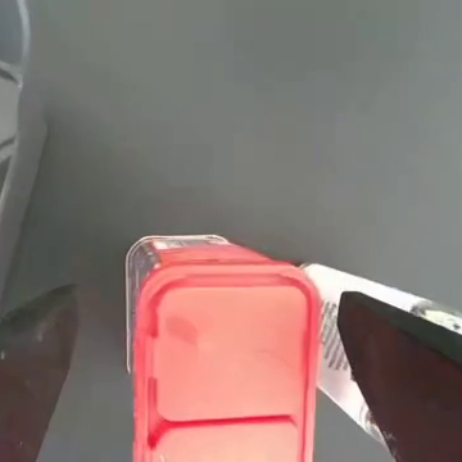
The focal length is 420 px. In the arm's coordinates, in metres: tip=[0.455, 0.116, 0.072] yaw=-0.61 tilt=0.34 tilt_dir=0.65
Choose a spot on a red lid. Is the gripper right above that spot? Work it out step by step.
Red lid: at (227, 315)
Where the gripper would land: (212, 303)
Gap right in the image ≈ 0.002 m
Gap up in the image ≈ -0.001 m
Image right, in the arm's axes = (cos(yaw), sin(yaw)) = (cos(-0.61), sin(-0.61)) = (0.820, -0.573)
Image up, in the arm's axes = (-sin(yaw), cos(yaw)) = (0.573, 0.820)
Move = gap right * image right + gap up * image up = 0.002 * (0.820, -0.573) + (-0.001) * (0.573, 0.820) = (0.001, -0.002) m
Goal = tip + move = (0.455, 0.116) + (0.001, -0.002) = (0.456, 0.114) m
Length of the move = sqrt(0.001^2 + (-0.002)^2) = 0.002 m
Lined up (within 0.02 m)? 0.002 < 0.02, so yes
